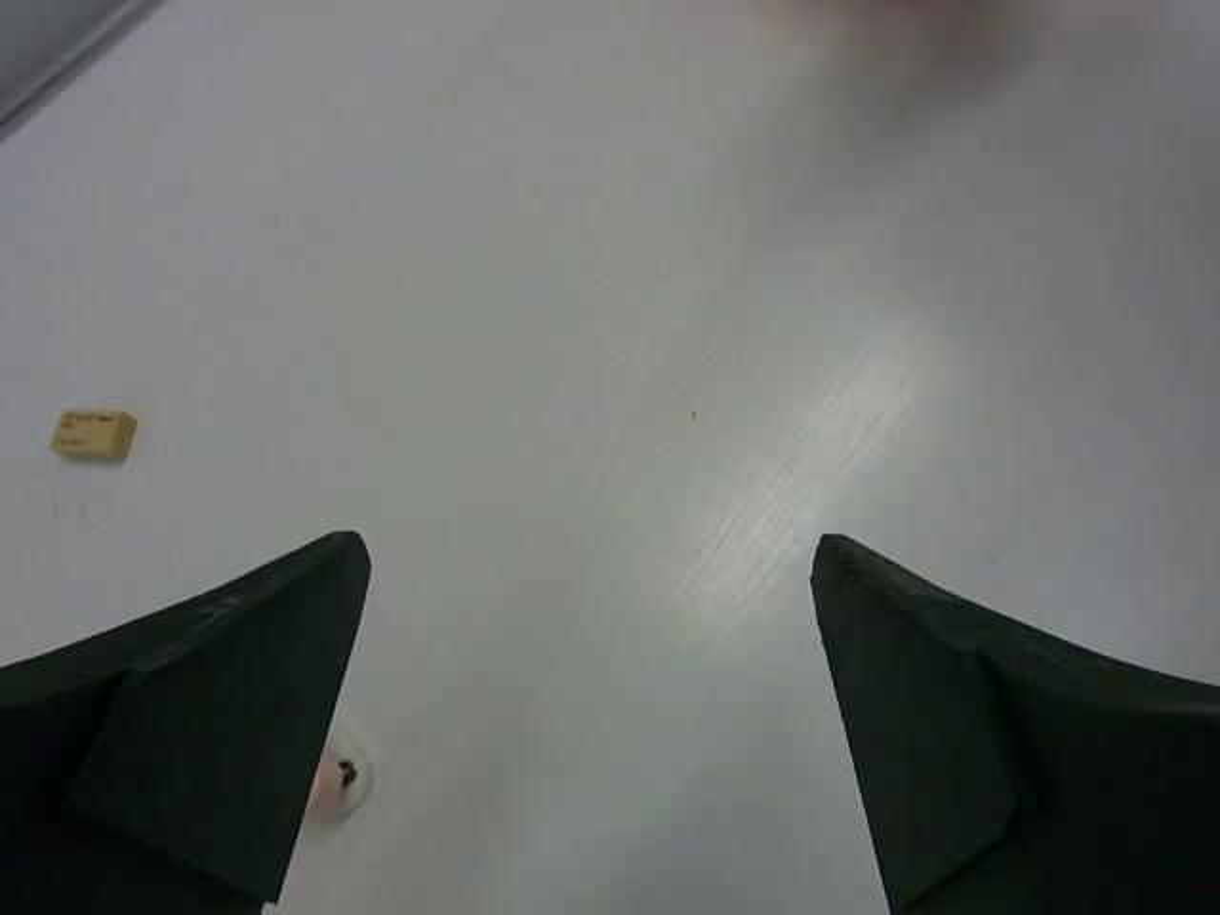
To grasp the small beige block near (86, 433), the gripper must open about 24 millimeters.
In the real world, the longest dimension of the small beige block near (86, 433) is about 35 millimeters.
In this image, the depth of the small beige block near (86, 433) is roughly 356 millimeters.
